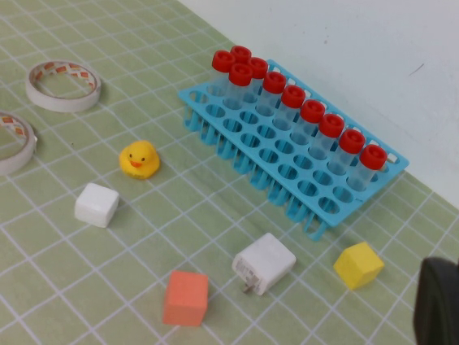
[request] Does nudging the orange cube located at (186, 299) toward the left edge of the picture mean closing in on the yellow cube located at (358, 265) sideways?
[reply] no
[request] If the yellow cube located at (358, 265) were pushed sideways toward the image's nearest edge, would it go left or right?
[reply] right
